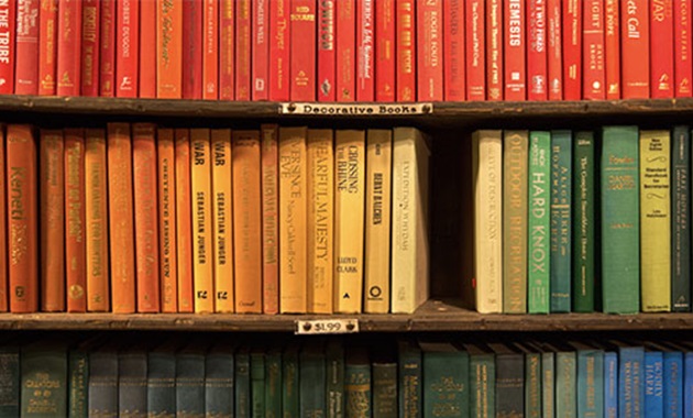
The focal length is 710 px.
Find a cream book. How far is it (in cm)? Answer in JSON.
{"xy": [410, 220], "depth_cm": 90.4}
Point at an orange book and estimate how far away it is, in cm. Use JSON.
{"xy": [145, 216], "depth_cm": 89.3}
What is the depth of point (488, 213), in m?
0.91
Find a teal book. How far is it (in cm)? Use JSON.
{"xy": [620, 219], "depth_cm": 88.8}
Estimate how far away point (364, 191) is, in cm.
90.6
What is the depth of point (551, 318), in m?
0.89
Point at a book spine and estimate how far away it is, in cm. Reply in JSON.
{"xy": [120, 218], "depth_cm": 89.3}
